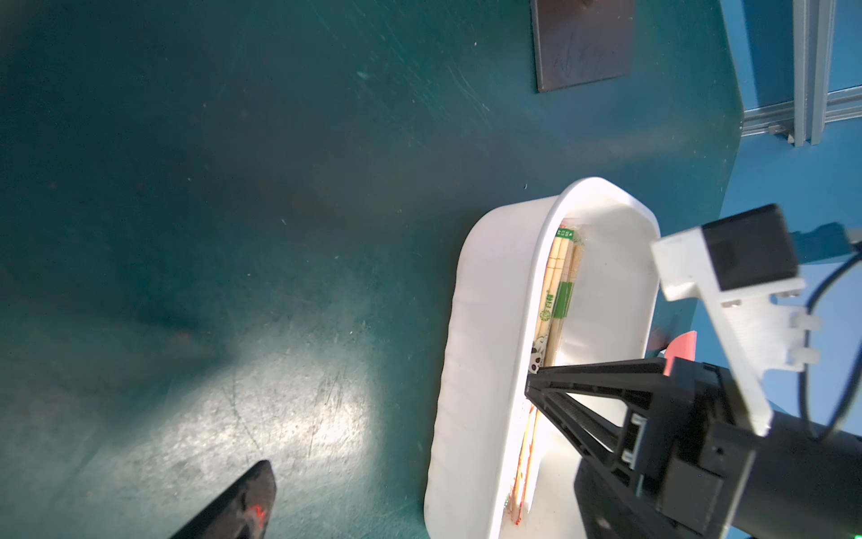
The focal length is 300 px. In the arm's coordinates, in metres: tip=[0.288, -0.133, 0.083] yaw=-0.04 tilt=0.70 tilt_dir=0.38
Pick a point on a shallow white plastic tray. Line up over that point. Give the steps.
Shallow white plastic tray: at (480, 421)
Going straight down, the gripper lands at: (342, 368)
Error right in the picture ≈ 0.051 m
Error up in the picture ≈ -0.025 m
Picture right, in the arm's axes = (cos(yaw), sin(yaw)) = (cos(-0.04), sin(-0.04)) = (0.999, -0.040)
Picture up, in the arm's axes = (-sin(yaw), cos(yaw)) = (0.040, 0.999)
Move = error right × picture right + error up × picture up = 0.051 × (0.999, -0.040) + (-0.025) × (0.040, 0.999) = (0.050, -0.027) m
New position = tip + move = (0.288, -0.133) + (0.050, -0.027) = (0.338, -0.160) m
Length of the move = √(0.050² + (-0.027)²) = 0.057 m
Lined up before the move (within 0.02 m)? 0.057 ≥ 0.02, so no
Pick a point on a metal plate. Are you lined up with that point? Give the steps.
Metal plate: at (582, 30)
Going straight down, the gripper lands at: (342, 368)
Error right in the picture ≈ 0.185 m
Error up in the picture ≈ 0.189 m
Picture right, in the arm's axes = (cos(yaw), sin(yaw)) = (cos(-0.04), sin(-0.04)) = (0.999, -0.040)
Picture up, in the arm's axes = (-sin(yaw), cos(yaw)) = (0.040, 0.999)
Move = error right × picture right + error up × picture up = 0.185 × (0.999, -0.040) + 0.189 × (0.040, 0.999) = (0.192, 0.181) m
New position = tip + move = (0.288, -0.133) + (0.192, 0.181) = (0.480, 0.048) m
Length of the move = √(0.192² + 0.181²) = 0.264 m
Lined up (within 0.02 m)? 0.264 ≥ 0.02, so no
